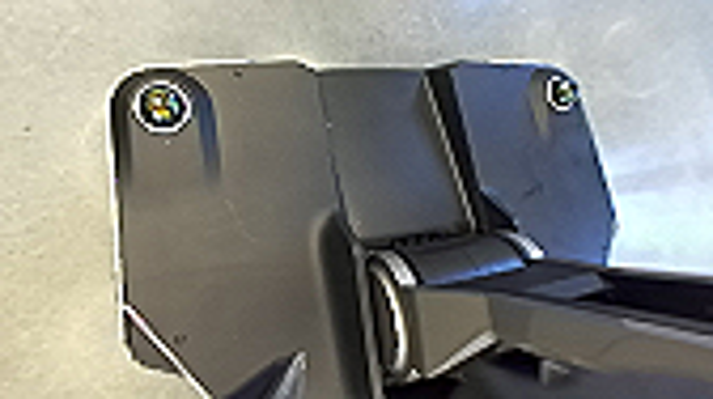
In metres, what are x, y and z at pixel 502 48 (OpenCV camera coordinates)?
(0.360, -0.371, 0.949)

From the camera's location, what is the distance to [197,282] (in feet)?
1.27

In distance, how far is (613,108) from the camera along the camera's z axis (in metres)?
1.07

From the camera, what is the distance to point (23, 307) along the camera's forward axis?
59.4 centimetres

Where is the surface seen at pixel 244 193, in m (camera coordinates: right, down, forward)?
(-0.120, -0.007, 0.413)

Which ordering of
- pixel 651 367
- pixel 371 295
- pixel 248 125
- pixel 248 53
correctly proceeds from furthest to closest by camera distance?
pixel 248 53, pixel 248 125, pixel 371 295, pixel 651 367

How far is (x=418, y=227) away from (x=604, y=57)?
36.50 inches

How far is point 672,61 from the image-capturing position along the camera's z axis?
1.16 metres

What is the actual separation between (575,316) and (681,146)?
125.9 centimetres

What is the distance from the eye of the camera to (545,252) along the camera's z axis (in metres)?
0.52

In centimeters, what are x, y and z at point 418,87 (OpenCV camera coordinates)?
(9.1, -16.7, 57.2)

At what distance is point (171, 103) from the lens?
39.8 cm

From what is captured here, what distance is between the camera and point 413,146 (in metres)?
0.53

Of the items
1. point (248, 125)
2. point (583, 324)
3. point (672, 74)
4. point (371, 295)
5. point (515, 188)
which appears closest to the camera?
point (583, 324)

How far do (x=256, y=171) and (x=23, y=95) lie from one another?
1.596 feet

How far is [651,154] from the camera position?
111.2cm

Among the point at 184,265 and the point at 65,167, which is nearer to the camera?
the point at 184,265

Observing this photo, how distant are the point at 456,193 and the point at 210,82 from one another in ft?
1.11

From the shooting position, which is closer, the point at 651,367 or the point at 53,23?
the point at 651,367

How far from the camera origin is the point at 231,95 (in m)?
0.43

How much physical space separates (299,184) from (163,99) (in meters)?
0.16

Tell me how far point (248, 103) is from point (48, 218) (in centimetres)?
43.2

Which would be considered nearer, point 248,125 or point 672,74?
point 248,125
